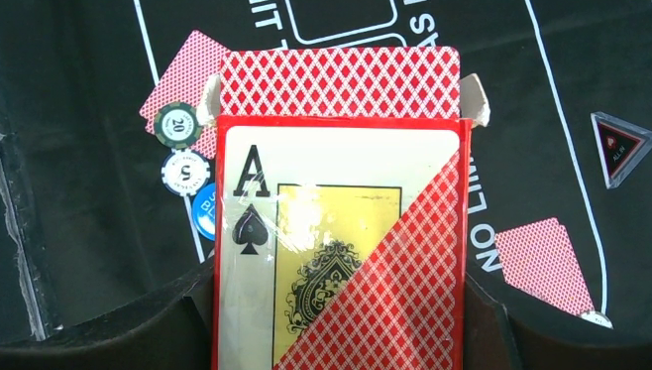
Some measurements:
<question>How much distance separates the camera from the deck located at [340, 254]?
(A) 31.0 centimeters
(B) 6.3 centimeters
(C) 10.7 centimeters
(D) 18.2 centimeters</question>
<answer>(C)</answer>
<question>If you stretched a string from the deck located at [340, 254] straight to the black triangular marker located at [621, 145], how long would it be?
(A) 35.8 centimeters
(B) 51.9 centimeters
(C) 17.0 centimeters
(D) 24.7 centimeters</question>
<answer>(A)</answer>
<question>What's the z-distance of the black triangular marker located at [621, 145] from the camera?
(A) 17.8 centimeters
(B) 35.7 centimeters</question>
<answer>(B)</answer>
<question>Along the viewing direction, how far away is the spot at pixel [539, 251]?
(A) 19.8 centimeters
(B) 71.0 centimeters
(C) 37.5 centimeters</question>
<answer>(C)</answer>
<question>Is the spot at pixel [54, 121] in front of the spot at pixel [375, 246], as seen from the camera?
(A) Yes
(B) No</question>
<answer>(B)</answer>
<question>Estimate how far from the lens the spot at pixel [321, 53] is.
(A) 22.0 centimeters
(B) 5.9 centimeters
(C) 11.4 centimeters</question>
<answer>(C)</answer>
